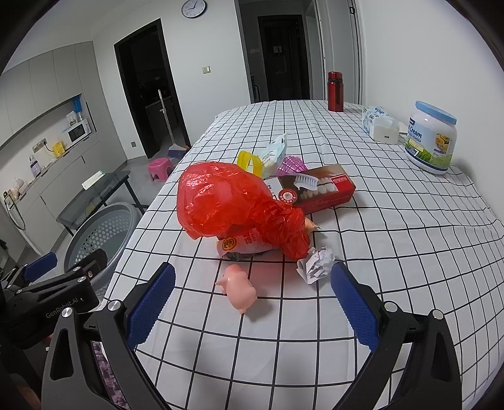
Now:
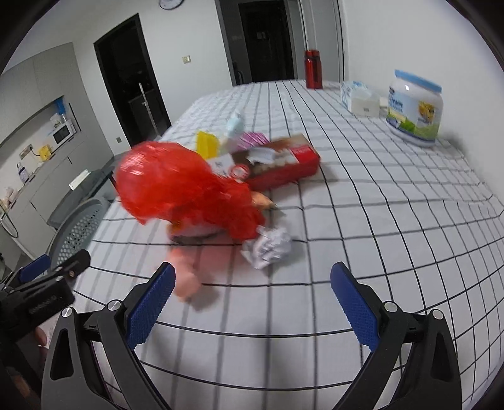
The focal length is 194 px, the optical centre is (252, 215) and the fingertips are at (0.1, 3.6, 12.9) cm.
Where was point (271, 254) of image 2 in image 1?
[320, 272]
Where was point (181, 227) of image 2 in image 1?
[235, 244]
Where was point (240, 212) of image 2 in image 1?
[295, 233]
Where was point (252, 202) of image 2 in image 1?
[304, 225]
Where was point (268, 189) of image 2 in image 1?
[310, 213]
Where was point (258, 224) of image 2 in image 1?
[308, 244]
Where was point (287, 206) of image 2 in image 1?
[328, 229]
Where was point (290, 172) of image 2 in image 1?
[330, 199]
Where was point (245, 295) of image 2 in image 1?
[297, 307]
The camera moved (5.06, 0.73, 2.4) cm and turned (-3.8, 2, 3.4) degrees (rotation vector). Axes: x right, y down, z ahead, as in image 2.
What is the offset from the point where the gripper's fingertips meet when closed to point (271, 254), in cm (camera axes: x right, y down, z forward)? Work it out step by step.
In image 1: (320, 272)
Lens distortion: too large to triangulate
Depth: about 17.0 cm
Right of the camera = (x - centre x) * depth / focal length = (271 - 252) * 17.0 / 194 = 1.7 cm
Down from the camera = (y - centre y) * depth / focal length = (254 - 215) * 17.0 / 194 = 3.4 cm
Offset = (right, down, depth) - fingertips = (1.7, 3.4, 17.0) - (0.1, 3.6, 12.9) = (1.6, -0.2, 4.1) cm
Between the fingers? no
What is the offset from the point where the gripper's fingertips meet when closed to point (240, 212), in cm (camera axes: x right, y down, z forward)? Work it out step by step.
In image 1: (295, 233)
Lens distortion: small
With the camera's turn undone = (295, 233) rotated by (3.8, -2, -3.4) degrees = (288, 218)
Disparity in x = 288 - 240 = 48 px
Pixels from centre = 288 - 252 = 36 px
Depth = (focal length * move right - pixels from centre * move ahead) / disparity = (194 * 5.06 - 36 * 2.4) / 48 = (981.64 - 86.4) / 48 = 895.24 / 48 = 18.7 cm
Right of the camera = (x - centre x) * depth / focal length = (240 - 252) * 18.7 / 194 = -1.2 cm
Down from the camera = (y - centre y) * depth / focal length = (212 - 215) * 18.7 / 194 = -0.3 cm
Offset = (right, down, depth) - fingertips = (-1.2, -0.3, 18.7) - (0.1, 3.6, 12.9) = (-1.3, -3.9, 5.8) cm
Between the fingers? no
